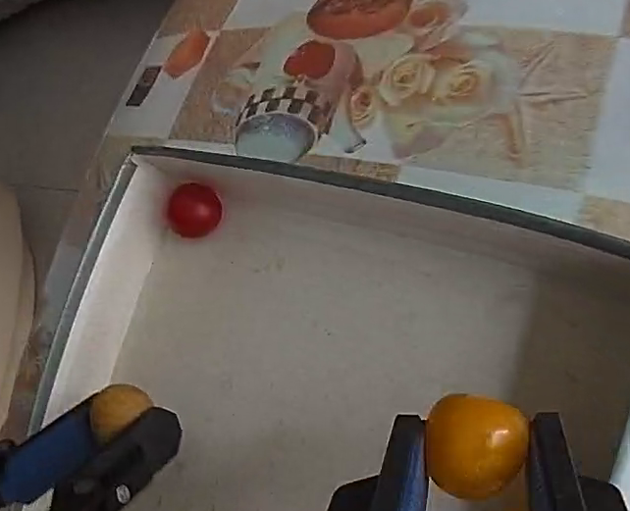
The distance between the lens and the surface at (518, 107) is 19.5 cm.
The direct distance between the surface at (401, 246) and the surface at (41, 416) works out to 16.1 cm.
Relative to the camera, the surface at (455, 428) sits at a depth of 10.4 cm.
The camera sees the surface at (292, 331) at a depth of 20.9 cm.
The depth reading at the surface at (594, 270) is 15.0 cm.
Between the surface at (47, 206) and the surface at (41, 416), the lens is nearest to the surface at (41, 416).
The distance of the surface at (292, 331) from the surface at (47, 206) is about 136.2 cm.
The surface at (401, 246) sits 19.7 cm from the camera.
